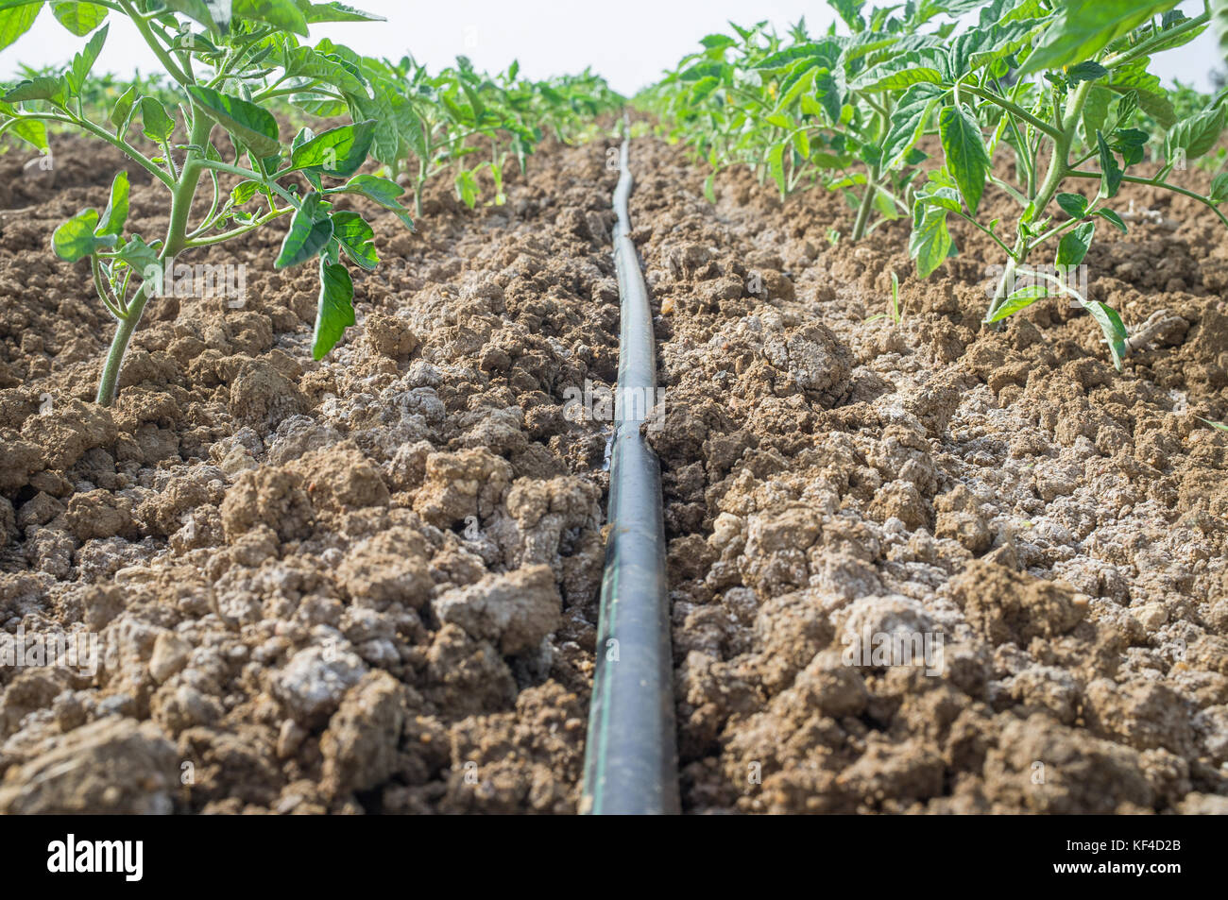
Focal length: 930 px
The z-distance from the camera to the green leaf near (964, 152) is fifty centimetres.
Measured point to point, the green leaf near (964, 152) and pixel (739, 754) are thirty-four centimetres apart.
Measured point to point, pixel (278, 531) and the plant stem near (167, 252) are seventeen centimetres apart.
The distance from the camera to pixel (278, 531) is forty-one centimetres.
